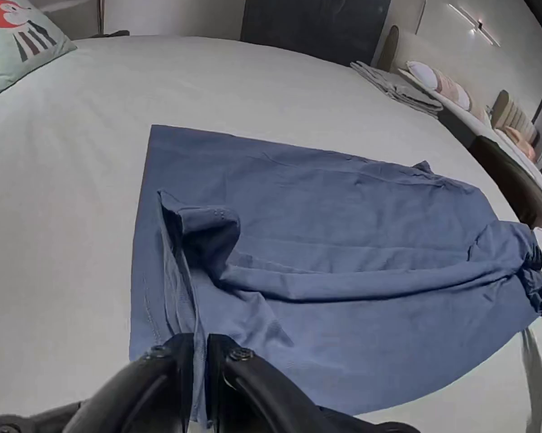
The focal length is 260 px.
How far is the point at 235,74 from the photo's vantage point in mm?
543

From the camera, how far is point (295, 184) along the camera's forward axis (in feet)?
0.978

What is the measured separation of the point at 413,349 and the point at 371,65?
3.143 metres

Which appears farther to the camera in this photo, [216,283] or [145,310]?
[216,283]

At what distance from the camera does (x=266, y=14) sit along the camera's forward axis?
1.977 m

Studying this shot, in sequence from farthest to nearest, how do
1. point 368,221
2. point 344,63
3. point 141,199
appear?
point 344,63, point 368,221, point 141,199

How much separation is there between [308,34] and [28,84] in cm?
256.5

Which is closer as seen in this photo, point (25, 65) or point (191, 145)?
point (191, 145)

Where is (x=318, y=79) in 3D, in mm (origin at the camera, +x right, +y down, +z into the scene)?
(158, -400, 694)

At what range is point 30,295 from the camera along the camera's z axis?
5.07 inches

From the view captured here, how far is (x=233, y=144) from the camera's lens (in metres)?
0.319

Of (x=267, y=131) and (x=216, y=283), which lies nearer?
(x=216, y=283)

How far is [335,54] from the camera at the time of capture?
2.392 m

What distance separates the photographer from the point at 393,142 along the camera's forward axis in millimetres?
505

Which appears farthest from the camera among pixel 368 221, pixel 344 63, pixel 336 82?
pixel 344 63

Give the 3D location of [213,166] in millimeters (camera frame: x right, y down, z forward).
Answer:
(-63, -57, 281)

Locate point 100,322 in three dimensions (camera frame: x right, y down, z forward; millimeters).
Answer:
(-116, 75, 140)

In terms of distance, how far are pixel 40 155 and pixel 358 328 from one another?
0.401m

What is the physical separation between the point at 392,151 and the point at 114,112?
49.8 centimetres

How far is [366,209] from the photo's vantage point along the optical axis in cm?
30.5

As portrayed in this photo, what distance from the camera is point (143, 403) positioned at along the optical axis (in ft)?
0.171

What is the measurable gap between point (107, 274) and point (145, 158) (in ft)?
0.502

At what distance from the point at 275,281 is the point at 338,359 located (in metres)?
0.080
